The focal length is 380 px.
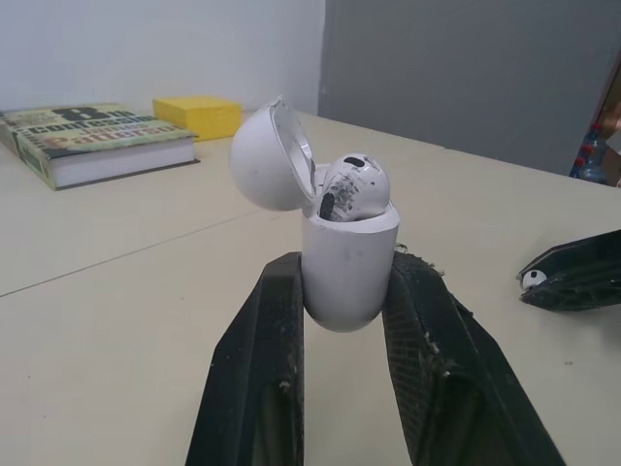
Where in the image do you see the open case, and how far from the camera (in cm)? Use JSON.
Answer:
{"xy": [349, 262], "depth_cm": 7.5}

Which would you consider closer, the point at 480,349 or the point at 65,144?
the point at 480,349

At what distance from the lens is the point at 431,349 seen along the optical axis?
6.2 centimetres

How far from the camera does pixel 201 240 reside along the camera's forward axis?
302 millimetres

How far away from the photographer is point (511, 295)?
262 millimetres

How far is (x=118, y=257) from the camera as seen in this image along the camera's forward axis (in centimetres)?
27.1

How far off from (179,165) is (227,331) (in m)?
0.433

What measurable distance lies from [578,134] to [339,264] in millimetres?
820

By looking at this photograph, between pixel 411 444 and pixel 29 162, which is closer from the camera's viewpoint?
pixel 411 444

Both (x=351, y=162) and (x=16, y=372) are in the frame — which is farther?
(x=16, y=372)

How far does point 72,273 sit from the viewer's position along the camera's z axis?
251 millimetres

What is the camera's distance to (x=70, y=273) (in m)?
0.251

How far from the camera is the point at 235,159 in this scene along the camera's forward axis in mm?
73

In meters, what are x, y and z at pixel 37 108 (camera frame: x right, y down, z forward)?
(-0.394, -0.181, 0.541)

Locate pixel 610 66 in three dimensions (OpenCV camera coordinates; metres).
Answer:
(0.513, -0.286, 0.639)

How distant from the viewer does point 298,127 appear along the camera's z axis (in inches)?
3.21

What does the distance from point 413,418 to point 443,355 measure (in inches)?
0.62
